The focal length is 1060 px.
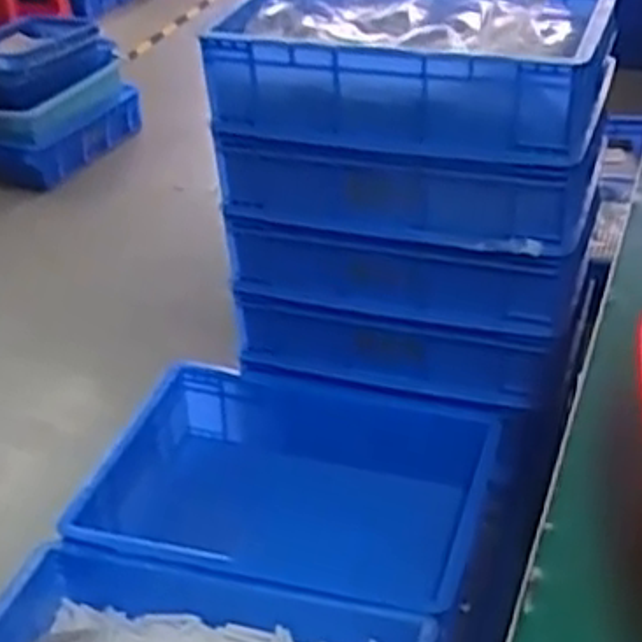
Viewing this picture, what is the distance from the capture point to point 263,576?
3.313 ft

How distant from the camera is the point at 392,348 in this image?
122.7 cm

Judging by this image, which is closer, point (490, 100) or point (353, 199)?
point (490, 100)

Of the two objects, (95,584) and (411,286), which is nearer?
(95,584)

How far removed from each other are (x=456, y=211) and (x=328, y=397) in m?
0.302

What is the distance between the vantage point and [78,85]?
2385 mm

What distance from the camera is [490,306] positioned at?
114.8 centimetres

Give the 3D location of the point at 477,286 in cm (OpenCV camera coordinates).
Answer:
(17.0, -3.7, 114.1)

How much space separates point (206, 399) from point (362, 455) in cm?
20.2

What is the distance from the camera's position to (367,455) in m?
1.269

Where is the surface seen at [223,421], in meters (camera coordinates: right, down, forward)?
(-0.119, 0.123, 1.297)

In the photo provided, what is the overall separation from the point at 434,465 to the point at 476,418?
0.078 metres

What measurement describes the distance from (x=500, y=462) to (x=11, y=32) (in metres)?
1.719

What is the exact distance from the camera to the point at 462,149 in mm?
1057

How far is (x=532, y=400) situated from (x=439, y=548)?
0.201 m

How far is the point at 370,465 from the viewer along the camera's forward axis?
1269 millimetres

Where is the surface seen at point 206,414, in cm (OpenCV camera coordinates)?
(-14.1, 11.5, 130.0)

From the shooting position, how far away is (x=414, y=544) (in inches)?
48.50

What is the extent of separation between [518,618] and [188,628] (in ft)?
2.217

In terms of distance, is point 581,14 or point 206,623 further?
point 581,14

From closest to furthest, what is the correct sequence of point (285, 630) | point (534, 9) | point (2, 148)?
point (285, 630), point (534, 9), point (2, 148)

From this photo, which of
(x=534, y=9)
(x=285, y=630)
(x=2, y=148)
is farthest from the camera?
(x=2, y=148)

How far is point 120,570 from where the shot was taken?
1048mm
